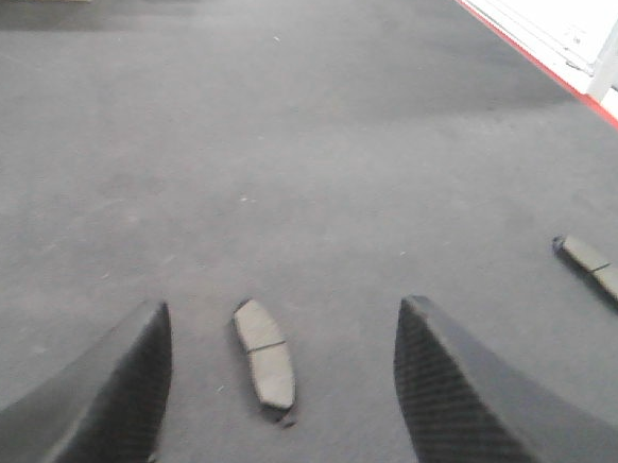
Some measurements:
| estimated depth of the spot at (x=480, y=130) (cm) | 75.7 |
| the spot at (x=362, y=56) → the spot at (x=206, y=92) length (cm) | 29.8 |
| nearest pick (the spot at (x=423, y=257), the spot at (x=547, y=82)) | spot at (x=423, y=257) |
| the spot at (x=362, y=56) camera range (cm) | 87.4 |
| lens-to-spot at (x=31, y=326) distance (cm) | 42.7 |
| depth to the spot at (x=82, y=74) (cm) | 70.3 |
